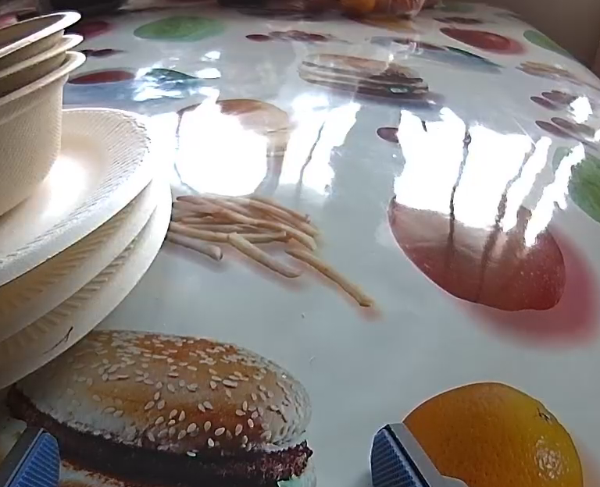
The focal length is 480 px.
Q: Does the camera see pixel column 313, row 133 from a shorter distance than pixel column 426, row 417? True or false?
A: false
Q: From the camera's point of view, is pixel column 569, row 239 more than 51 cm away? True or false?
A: false
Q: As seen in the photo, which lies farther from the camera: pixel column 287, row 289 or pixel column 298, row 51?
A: pixel column 298, row 51
